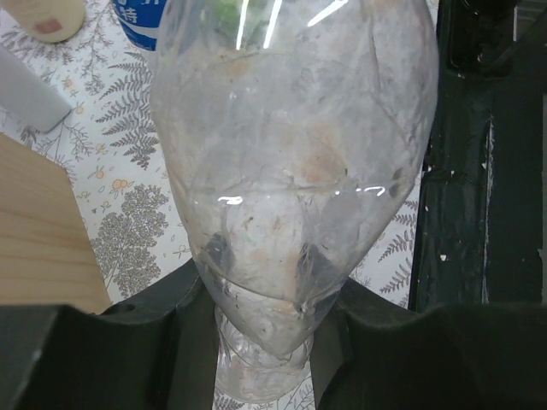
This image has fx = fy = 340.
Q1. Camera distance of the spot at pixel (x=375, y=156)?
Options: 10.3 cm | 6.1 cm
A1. 6.1 cm

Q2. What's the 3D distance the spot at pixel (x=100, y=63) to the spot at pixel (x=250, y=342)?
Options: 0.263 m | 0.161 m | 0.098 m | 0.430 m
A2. 0.430 m

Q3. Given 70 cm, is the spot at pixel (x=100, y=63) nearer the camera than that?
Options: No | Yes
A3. Yes

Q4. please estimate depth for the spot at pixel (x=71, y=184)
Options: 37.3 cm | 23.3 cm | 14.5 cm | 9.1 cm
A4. 37.3 cm

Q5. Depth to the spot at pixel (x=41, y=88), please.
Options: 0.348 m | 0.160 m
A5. 0.348 m

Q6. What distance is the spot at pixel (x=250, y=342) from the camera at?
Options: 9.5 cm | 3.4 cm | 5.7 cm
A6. 9.5 cm

